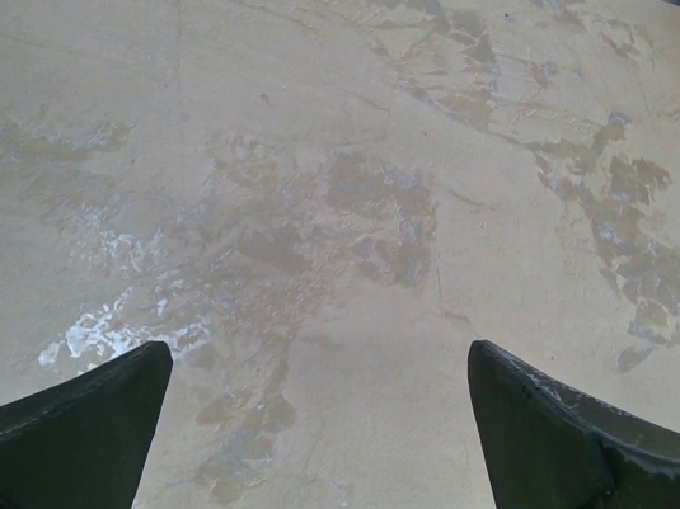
(1) Please estimate how far the surface at column 98, row 306 lies from the surface at column 13, row 496.
Solution: 7.2 inches
(2) Let me know whether the surface at column 200, row 423 is farther from the camera than 24 inches. True or false?
Solution: False
(3) How far does the camera sit from the surface at column 98, row 306?
Solution: 9.7 inches
(4) Would you say the surface at column 13, row 496 lies more than 1 inch from where the camera is? True or false?
Solution: True
